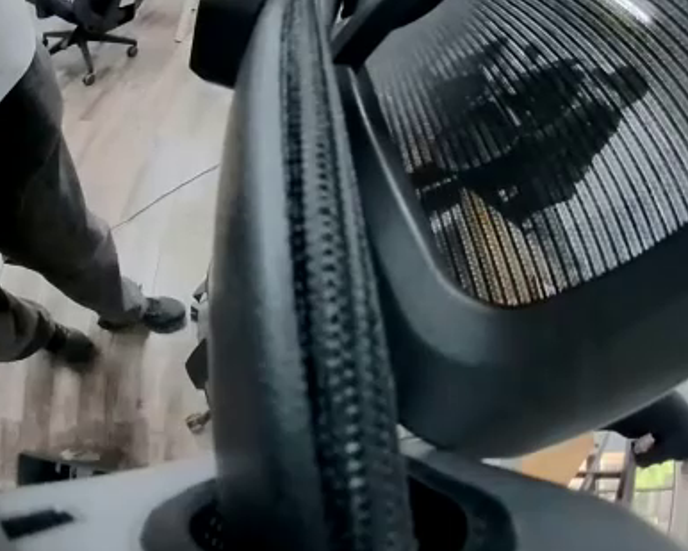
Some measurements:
What's the camera-distance offset of the surface at (186, 357) beyond the surface at (537, 455) (m)? Format: JSON -> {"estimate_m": 0.288}
Estimate depth: the surface at (120, 195). Measure in m. Format: JSON -> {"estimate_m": 0.891}
Estimate how far the surface at (537, 455) lies from the surface at (141, 125) in the physical scene. Measure in m. Format: JSON -> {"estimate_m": 1.989}
